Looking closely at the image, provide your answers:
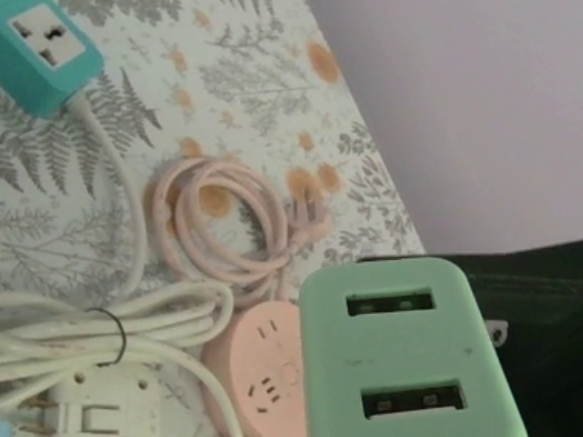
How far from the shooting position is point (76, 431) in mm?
344

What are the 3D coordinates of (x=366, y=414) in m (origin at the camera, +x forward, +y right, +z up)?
(0.085, 0.010, -0.025)

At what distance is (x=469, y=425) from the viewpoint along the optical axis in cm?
8.0

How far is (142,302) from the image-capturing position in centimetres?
37.8

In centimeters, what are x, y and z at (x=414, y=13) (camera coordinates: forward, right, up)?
(70.7, 13.4, 22.0)

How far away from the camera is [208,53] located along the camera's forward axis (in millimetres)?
562

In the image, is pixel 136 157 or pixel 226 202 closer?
pixel 136 157

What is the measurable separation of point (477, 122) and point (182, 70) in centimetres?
31.7

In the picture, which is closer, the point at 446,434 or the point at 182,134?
the point at 446,434

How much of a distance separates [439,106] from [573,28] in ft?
0.522

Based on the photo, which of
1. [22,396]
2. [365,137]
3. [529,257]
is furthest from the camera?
[365,137]

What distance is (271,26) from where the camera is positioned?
2.118 ft

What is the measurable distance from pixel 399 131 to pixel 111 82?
0.357m

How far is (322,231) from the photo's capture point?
0.522 meters

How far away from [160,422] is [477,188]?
1.426ft

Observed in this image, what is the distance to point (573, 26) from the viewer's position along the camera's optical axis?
24.10 inches

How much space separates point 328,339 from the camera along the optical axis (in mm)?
92
